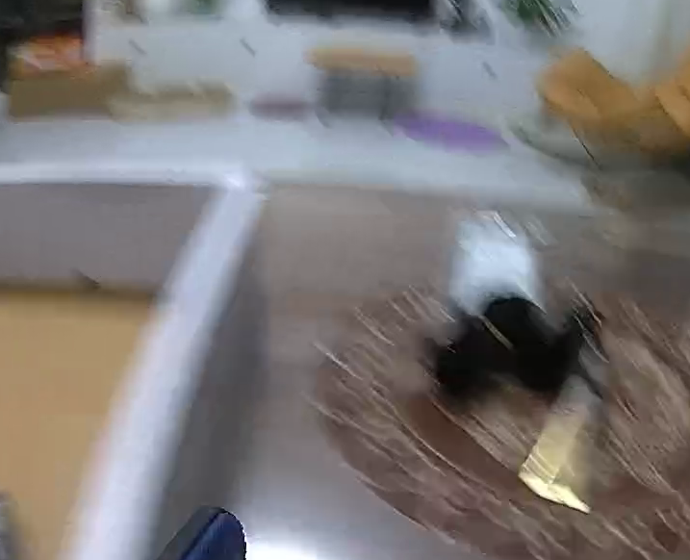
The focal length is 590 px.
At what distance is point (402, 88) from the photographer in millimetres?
2657

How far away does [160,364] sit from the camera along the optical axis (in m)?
0.263

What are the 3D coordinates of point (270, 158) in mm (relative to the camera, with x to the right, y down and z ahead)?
(-281, -442, 2136)

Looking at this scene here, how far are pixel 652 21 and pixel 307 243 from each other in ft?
8.608

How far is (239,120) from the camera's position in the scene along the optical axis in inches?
98.86

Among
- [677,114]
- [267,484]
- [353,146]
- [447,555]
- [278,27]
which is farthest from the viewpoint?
[278,27]

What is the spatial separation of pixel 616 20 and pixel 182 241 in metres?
2.762

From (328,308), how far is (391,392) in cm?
10.9

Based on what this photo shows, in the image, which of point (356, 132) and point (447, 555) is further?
point (356, 132)

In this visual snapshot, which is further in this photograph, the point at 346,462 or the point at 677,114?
the point at 677,114

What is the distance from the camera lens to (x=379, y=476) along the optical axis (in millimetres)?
332

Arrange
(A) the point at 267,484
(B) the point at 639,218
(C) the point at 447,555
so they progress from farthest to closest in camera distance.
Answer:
(B) the point at 639,218 > (A) the point at 267,484 > (C) the point at 447,555

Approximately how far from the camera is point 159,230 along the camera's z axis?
457mm

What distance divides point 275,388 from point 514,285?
23.4 centimetres

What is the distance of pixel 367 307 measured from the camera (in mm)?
484

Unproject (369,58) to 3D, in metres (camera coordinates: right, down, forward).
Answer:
(0.066, -0.938, 2.399)

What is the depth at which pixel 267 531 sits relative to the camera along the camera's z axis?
0.296 metres

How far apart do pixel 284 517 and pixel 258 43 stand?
267.2cm

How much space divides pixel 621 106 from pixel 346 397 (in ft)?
5.902

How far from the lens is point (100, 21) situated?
264.9cm

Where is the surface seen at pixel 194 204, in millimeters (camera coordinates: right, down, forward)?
(-117, -59, 447)

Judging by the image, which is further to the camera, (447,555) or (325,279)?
(325,279)

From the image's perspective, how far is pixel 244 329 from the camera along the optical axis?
449 mm
